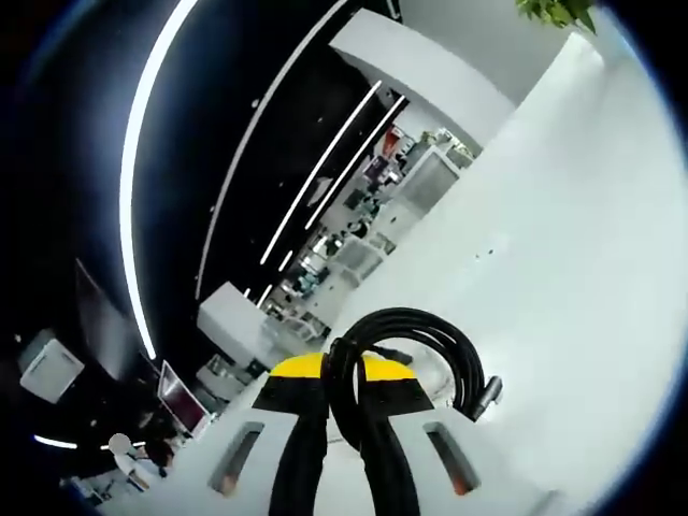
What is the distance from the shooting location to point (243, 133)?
2344 mm

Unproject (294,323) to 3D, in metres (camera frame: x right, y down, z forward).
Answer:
(-0.791, 1.079, 3.546)

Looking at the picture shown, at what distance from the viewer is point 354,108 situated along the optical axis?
3913 millimetres

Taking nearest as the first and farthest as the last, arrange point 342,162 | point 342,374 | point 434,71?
point 342,374, point 434,71, point 342,162

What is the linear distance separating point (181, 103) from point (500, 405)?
8.841 feet

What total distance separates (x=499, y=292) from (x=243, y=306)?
481.1cm

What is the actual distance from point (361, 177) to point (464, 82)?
3229 mm

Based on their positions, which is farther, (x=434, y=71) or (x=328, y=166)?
(x=328, y=166)

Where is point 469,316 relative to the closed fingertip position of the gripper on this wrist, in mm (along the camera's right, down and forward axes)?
(170, 31, 155)

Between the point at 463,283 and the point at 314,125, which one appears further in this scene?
the point at 314,125

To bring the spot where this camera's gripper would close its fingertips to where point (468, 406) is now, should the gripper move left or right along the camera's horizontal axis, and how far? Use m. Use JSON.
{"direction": "right", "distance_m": 0.059}

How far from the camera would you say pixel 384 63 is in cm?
189.8

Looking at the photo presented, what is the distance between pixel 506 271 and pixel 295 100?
338.6cm

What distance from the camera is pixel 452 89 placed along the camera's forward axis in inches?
72.33

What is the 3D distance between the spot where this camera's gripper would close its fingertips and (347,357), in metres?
0.019

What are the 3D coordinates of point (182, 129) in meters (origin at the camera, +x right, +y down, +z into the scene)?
(-1.670, -1.327, 1.651)

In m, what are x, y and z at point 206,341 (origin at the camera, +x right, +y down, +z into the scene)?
(-3.214, 2.003, 4.439)

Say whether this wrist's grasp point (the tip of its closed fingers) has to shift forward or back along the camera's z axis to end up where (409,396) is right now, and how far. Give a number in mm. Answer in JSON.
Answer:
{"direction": "back", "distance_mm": 56}

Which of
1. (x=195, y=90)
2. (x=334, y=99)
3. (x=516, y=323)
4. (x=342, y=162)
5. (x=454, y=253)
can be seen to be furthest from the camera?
(x=342, y=162)

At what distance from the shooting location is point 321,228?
534.6 centimetres

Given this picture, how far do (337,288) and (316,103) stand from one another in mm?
2896

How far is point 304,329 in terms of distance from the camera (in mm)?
3501

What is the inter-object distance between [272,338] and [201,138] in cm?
347.5

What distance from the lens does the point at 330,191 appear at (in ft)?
16.488

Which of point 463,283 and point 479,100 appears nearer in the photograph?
point 463,283

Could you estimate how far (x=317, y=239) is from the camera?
203.70 inches

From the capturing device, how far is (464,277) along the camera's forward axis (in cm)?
36.1
